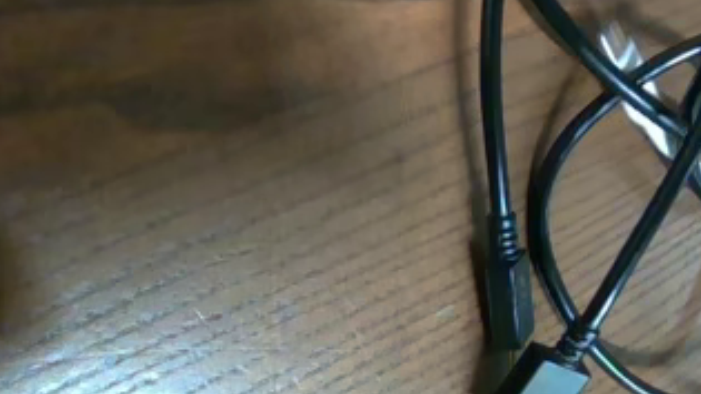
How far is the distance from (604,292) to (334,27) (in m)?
0.09

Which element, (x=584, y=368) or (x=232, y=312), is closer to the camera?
(x=232, y=312)

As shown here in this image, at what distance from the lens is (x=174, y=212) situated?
131mm

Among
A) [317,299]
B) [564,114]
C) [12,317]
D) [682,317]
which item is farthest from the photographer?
[682,317]

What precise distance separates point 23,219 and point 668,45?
0.16 metres

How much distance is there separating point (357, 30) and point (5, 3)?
6.1cm

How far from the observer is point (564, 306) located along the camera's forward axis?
0.17m

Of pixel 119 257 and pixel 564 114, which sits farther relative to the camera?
pixel 564 114

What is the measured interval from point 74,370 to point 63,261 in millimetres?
19

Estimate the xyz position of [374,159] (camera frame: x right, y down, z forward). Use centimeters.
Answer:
(0.5, -0.7, 14.9)

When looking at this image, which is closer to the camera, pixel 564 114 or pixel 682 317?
pixel 564 114

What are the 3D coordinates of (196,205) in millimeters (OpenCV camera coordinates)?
(-27, 2, 133)

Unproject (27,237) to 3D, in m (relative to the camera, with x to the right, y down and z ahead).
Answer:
(-0.052, 0.007, 0.121)

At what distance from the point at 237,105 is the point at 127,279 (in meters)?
0.04

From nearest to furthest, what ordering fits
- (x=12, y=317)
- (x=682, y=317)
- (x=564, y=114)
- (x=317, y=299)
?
(x=12, y=317) → (x=317, y=299) → (x=564, y=114) → (x=682, y=317)

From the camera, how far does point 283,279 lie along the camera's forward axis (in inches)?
5.58

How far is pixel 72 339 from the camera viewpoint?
0.12 meters

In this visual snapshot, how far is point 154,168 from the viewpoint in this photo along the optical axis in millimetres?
129

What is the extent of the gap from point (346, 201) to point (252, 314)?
2.9 centimetres

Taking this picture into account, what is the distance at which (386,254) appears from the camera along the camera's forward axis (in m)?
0.15

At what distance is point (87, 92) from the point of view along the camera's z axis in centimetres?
12.4

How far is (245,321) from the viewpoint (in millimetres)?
139

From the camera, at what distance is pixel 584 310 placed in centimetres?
18.0
